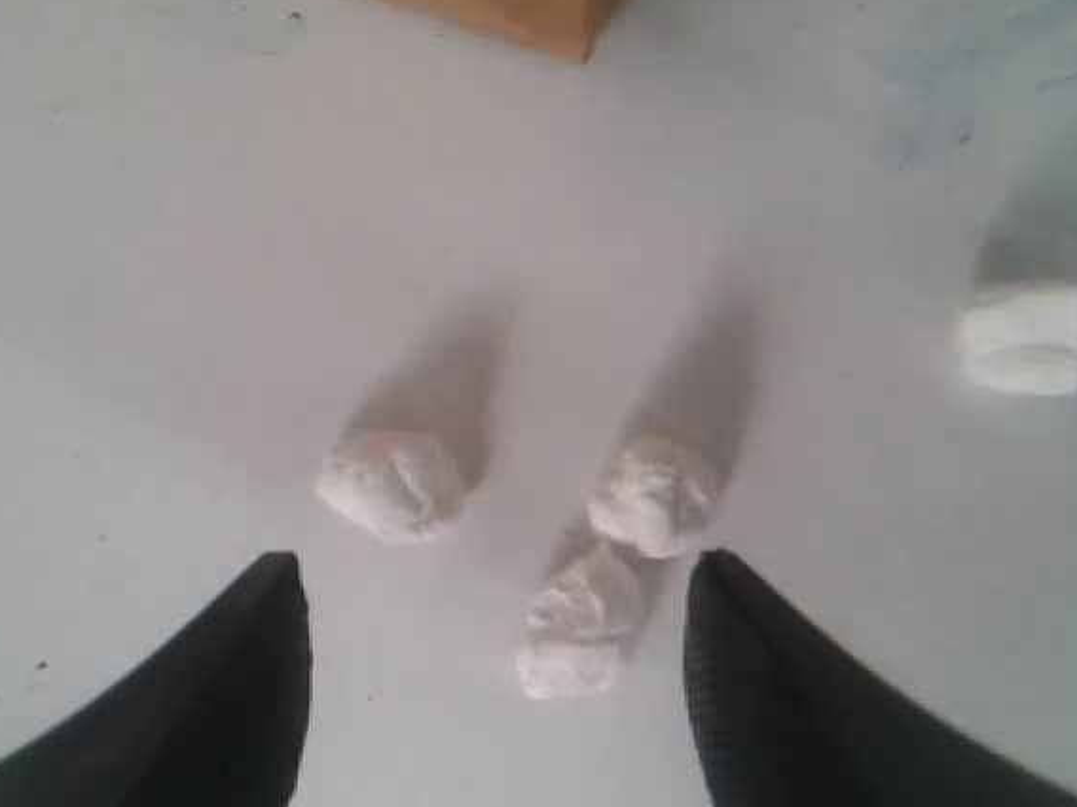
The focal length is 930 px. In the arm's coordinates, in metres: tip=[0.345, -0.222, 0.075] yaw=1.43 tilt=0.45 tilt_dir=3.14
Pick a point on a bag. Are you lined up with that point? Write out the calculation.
Bag: pixel (547, 4)
Where the gripper would land: (513, 566)
Error right in the picture ≈ 0.006 m
Error up in the picture ≈ 0.100 m
Picture right, in the arm's axes = (cos(yaw), sin(yaw)) = (cos(1.43), sin(1.43)) = (0.140, 0.990)
Picture up, in the arm's axes = (-sin(yaw), cos(yaw)) = (-0.990, 0.140)
Move = error right × picture right + error up × picture up = 0.006 × (0.140, 0.990) + 0.100 × (-0.990, 0.140) = (-0.098, 0.020) m
Goal = tip + move = (0.345, -0.222) + (-0.098, 0.020) = (0.247, -0.202) m
Distance to move = √((-0.098)² + 0.020²) = 0.100 m
Lined up (within 0.02 m)? 0.100 ≥ 0.02, so no
